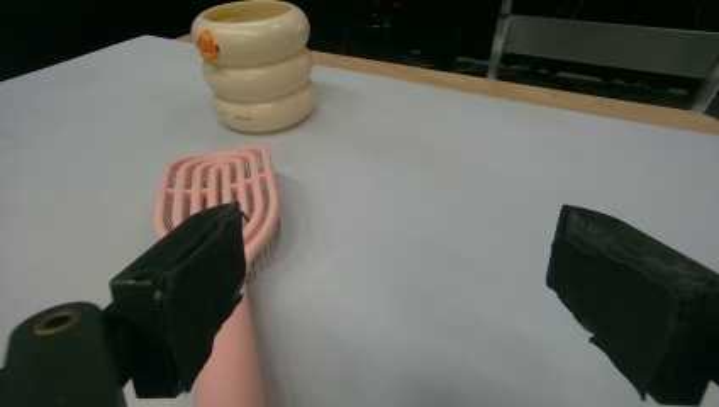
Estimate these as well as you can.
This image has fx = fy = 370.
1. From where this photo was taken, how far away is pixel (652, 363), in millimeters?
64 millimeters
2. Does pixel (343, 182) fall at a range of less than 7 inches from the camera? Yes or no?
no
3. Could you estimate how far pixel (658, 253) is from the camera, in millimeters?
66 millimeters
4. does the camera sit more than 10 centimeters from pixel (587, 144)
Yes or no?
yes
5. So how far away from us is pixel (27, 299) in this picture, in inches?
8.4 inches
